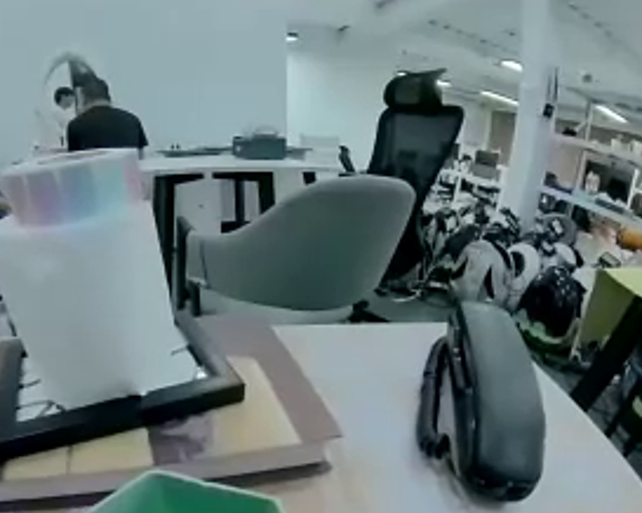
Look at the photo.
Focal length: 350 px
The camera sees the spot at pixel (x=288, y=384) at a depth of 0.22 m.
Comparing the spot at pixel (x=447, y=132) and the spot at pixel (x=215, y=43), the more distant object is the spot at pixel (x=215, y=43).
For the spot at pixel (x=158, y=52) versus the spot at pixel (x=457, y=109), the deeper object is the spot at pixel (x=158, y=52).
